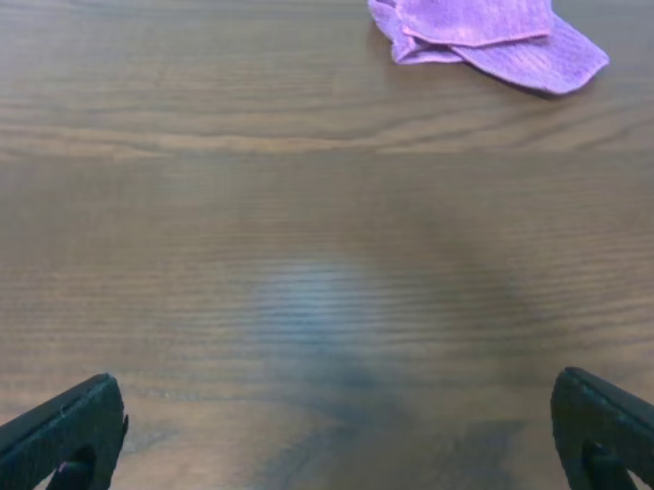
How big is the sideways gap from the hand to the cloth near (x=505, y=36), and which way?
A) right 5.6 in
B) left 5.6 in
Answer: A
Where does the cloth lie vertically with respect to the gripper's line of approach, according to the wrist camera?
A) down 3.0 in
B) up 3.0 in
Answer: B
If we only count the gripper's forward direction, how far is the cloth from the fingertips?
A) 12.8 in
B) 6.7 in
Answer: A
